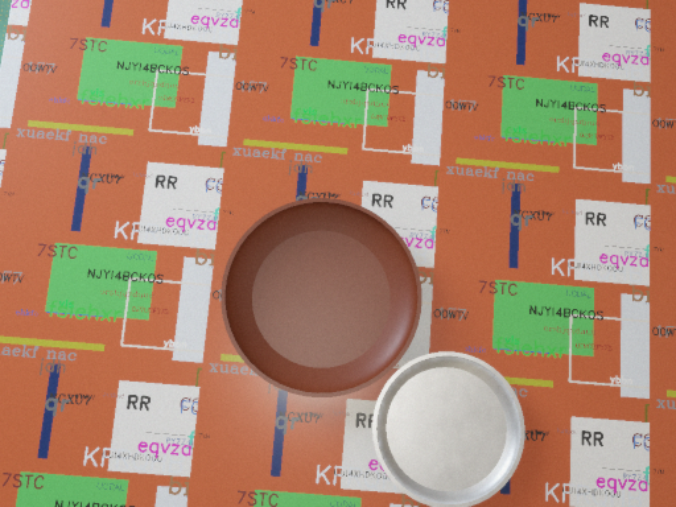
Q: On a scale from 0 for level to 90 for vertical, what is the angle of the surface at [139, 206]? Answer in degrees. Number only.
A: 0
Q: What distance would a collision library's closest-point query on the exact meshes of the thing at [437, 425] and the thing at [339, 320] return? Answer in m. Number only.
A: 0.008
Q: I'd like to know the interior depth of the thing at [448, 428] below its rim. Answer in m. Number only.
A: 0.013
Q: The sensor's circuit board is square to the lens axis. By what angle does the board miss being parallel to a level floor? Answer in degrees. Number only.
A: 11
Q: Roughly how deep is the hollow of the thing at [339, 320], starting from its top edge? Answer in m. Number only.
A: 0.023
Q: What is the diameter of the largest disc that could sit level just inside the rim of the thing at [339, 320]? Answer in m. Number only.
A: 0.212
